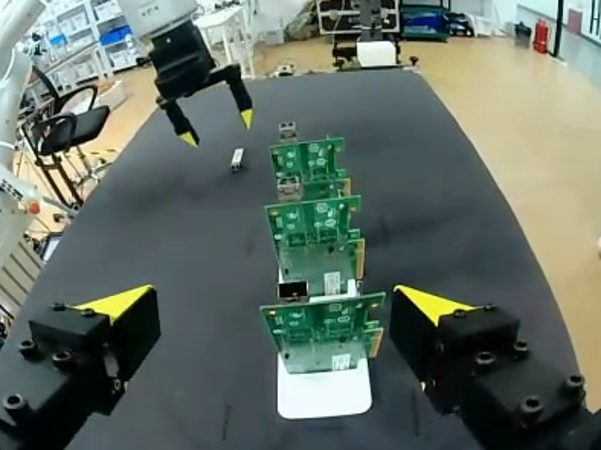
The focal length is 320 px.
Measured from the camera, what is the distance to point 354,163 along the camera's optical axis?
478mm

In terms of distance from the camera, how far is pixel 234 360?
0.286 meters

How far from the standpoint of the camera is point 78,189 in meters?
1.707

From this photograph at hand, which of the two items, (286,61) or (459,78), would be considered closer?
(459,78)

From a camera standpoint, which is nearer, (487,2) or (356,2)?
(356,2)

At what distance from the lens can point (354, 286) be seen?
28.9cm

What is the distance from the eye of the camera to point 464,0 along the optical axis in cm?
304.4

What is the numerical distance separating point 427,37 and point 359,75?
3.217m

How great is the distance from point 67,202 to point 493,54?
410.4 centimetres

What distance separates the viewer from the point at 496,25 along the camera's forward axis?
3221 millimetres

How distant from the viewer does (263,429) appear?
0.236 metres

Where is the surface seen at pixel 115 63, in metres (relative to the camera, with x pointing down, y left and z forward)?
(-2.294, 2.733, 3.715)

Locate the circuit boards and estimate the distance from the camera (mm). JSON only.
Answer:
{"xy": [310, 223], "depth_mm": 227}

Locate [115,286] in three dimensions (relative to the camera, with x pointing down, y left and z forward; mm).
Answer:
(85, 231, 356)

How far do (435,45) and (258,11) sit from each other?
206.3 cm

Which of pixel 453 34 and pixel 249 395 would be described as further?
pixel 453 34

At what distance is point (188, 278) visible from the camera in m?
0.361

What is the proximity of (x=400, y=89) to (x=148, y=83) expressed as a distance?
3514 mm
